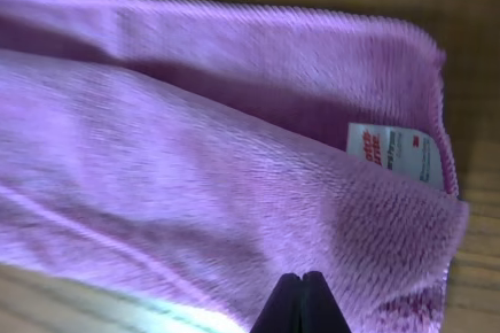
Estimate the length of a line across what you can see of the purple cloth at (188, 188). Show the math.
Real span ≈ 12.2 cm
Opposite edges: (175, 301), (212, 3)
Apparent span = √((212 - 175)² + (301 - 3)²) = 300 px
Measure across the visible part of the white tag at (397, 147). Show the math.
Real span ≈ 3.6 cm
Opposite edges: (348, 128), (440, 164)
Apparent span = √((440 - 348)² + (164 - 128)²) = 99 px
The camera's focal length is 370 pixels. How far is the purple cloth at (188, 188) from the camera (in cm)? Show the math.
Depth = focal length × real span / apparent span = 370 × 12.2 / 300 = 15.0 cm
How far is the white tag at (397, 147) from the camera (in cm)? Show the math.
Depth = focal length × real span / apparent span = 370 × 3.6 / 99 = 13.5 cm
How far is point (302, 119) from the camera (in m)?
0.147
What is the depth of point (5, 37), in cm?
16.1
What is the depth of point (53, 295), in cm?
18.0
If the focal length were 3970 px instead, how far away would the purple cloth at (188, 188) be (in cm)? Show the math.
Depth = focal length × real span / apparent span = 3970 × 12.2 / 300 = 161.4 cm
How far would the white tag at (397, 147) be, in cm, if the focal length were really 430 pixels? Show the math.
Depth = focal length × real span / apparent span = 430 × 3.6 / 99 = 15.6 cm
